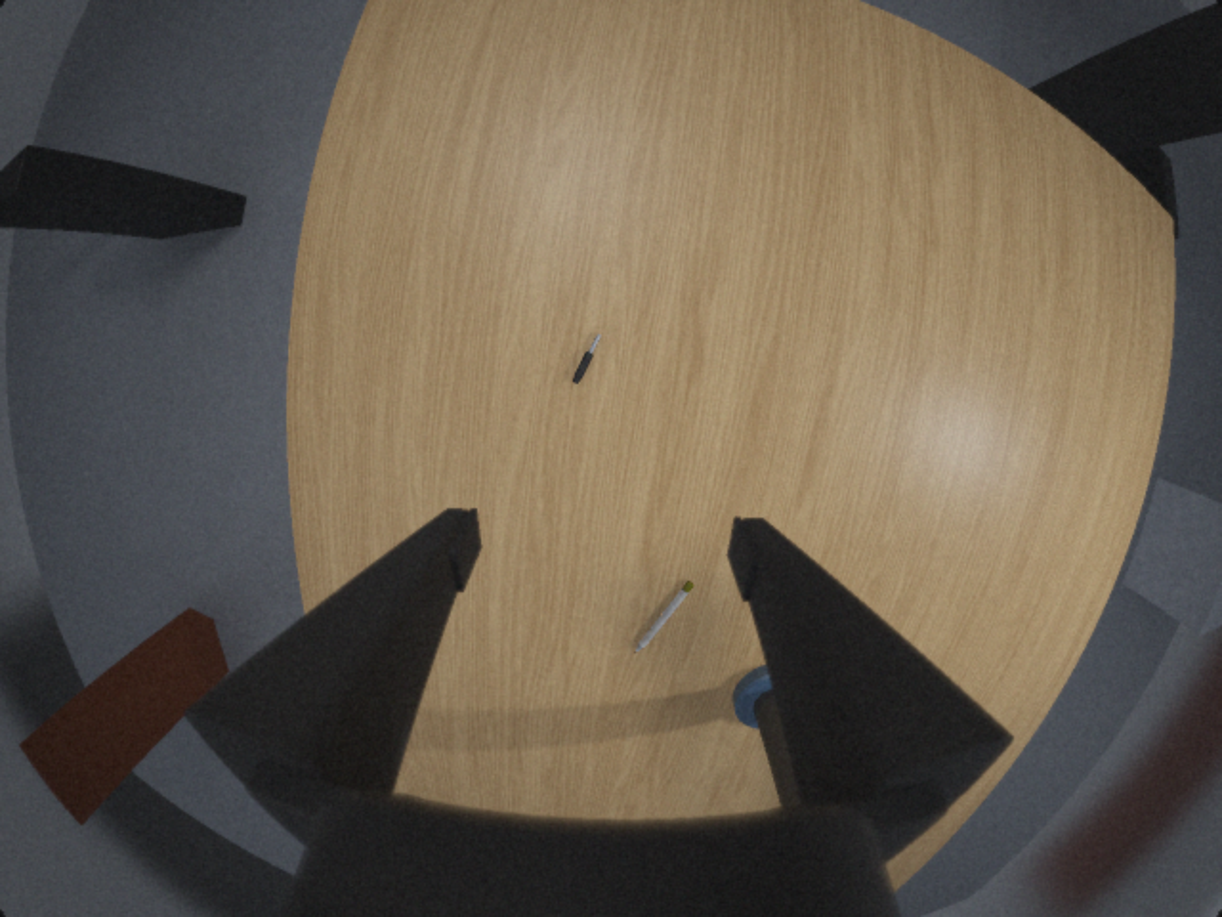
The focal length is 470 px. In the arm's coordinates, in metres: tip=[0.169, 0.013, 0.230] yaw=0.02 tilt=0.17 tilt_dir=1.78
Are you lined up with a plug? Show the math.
Plug: at (585, 360)
Where the gripper would land: (619, 398)
Error right in the picture ~ -0.029 m
Error up in the picture ~ 0.032 m
Picture right, in the arm's axes = (cos(yaw), sin(yaw)) = (cos(0.02), sin(0.02)) = (1.000, 0.020)
Picture up, in the arm's axes = (-sin(yaw), cos(yaw)) = (-0.020, 1.000)
Move = error right * picture right + error up * picture up = -0.029 * (1.000, 0.020) + 0.032 * (-0.020, 1.000) = (-0.030, 0.031) m
New position = tip + move = (0.169, 0.013) + (-0.030, 0.031) = (0.139, 0.044) m
Length of the move = sqrt((-0.030)**2 + 0.031**2) = 0.043 m
Lined up (within 0.02 m)? 0.043 >= 0.02, so no
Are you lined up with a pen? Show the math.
Pen: at (665, 616)
Where the gripper would land: (619, 398)
Error right in the picture ~ 0.054 m
Error up in the picture ~ -0.204 m
Picture right, in the arm's axes = (cos(yaw), sin(yaw)) = (cos(0.02), sin(0.02)) = (1.000, 0.020)
Picture up, in the arm's axes = (-sin(yaw), cos(yaw)) = (-0.020, 1.000)
Move = error right * picture right + error up * picture up = 0.054 * (1.000, 0.020) + (-0.204) * (-0.020, 1.000) = (0.058, -0.203) m
New position = tip + move = (0.169, 0.013) + (0.058, -0.203) = (0.227, -0.190) m
Length of the move = sqrt(0.058**2 + (-0.203)**2) = 0.211 m
Lined up (within 0.02 m)? 0.211 >= 0.02, so no
